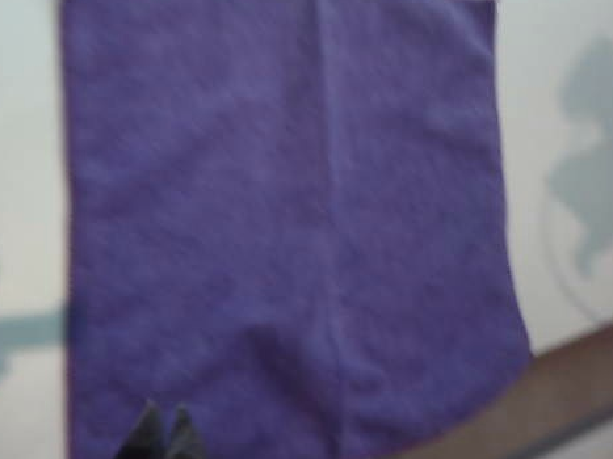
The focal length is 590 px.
The fingertips would draw level with the cloth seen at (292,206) after a forward move of 23.1 cm.
The horizontal offset in the image from the tool tip to the cloth is 4.6 cm right.
